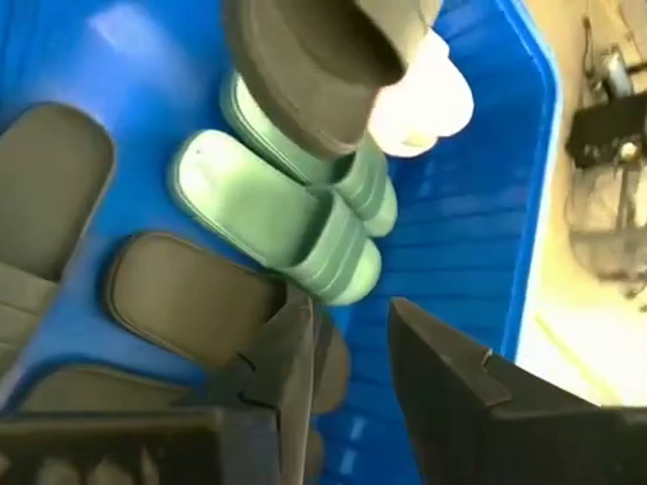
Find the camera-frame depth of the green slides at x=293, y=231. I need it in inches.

16.0

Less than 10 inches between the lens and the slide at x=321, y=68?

Yes

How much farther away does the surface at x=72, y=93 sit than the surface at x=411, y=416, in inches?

9.0

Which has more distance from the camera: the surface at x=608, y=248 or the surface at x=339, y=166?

surface at x=608, y=248

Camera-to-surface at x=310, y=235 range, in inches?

16.3

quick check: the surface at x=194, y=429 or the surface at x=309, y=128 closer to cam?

surface at x=194, y=429

